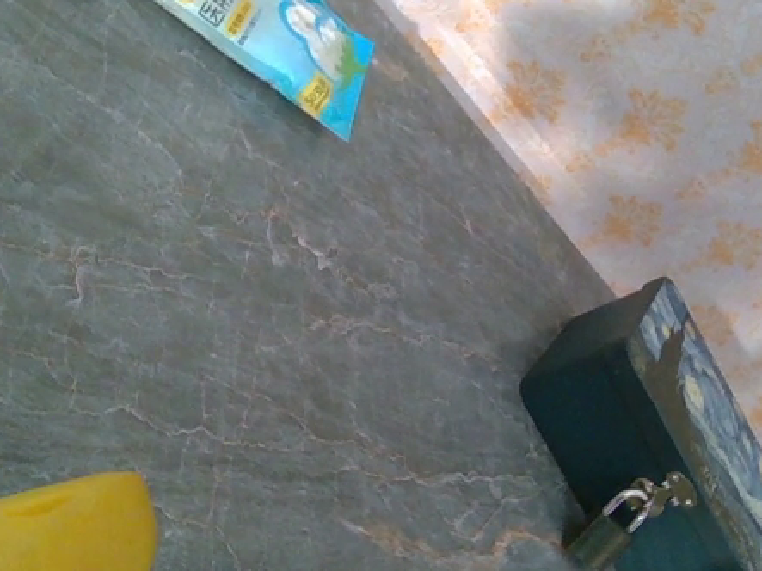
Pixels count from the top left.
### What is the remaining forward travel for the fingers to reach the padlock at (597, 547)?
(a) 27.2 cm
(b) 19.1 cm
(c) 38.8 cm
b

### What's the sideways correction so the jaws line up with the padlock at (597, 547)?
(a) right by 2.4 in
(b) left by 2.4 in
a

